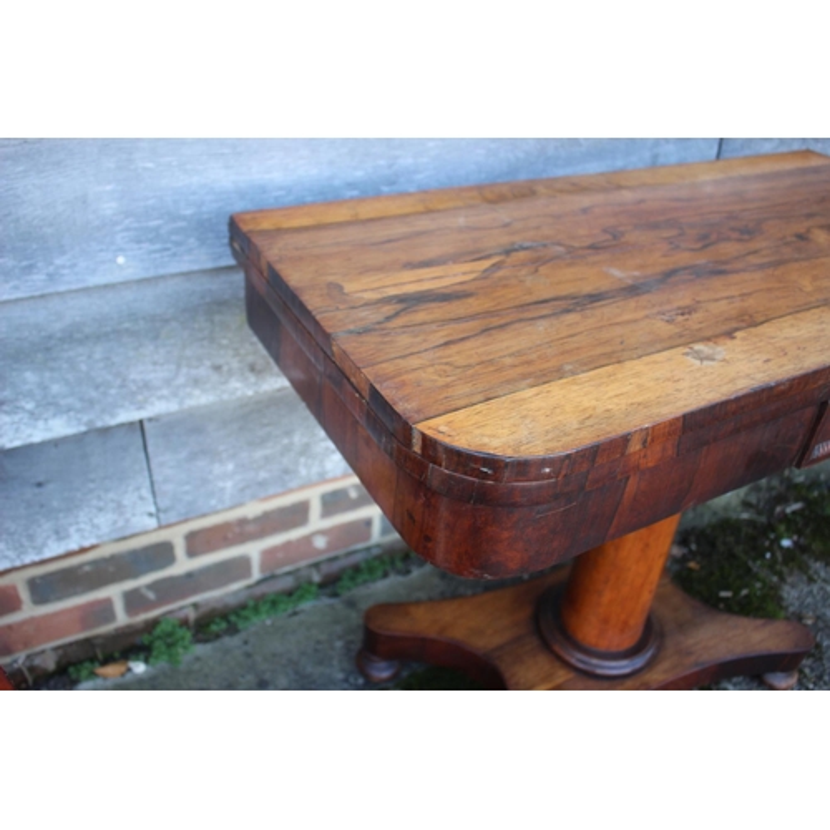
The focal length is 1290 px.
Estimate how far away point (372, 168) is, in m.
1.559
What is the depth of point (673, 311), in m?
1.285
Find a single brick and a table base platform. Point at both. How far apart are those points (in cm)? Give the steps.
Single brick: at (100, 573), depth ≈ 167.3 cm
Table base platform: at (533, 664), depth ≈ 165.7 cm
Difference across the image ≈ 57.3 cm
Depth difference = 167.3 - 165.7 = 1.6 cm
Distance = sqrt(difference across the image^2 + depth difference^2) = sqrt(57.3^2 + 1.6^2) = 57.3 cm
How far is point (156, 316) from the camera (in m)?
1.541
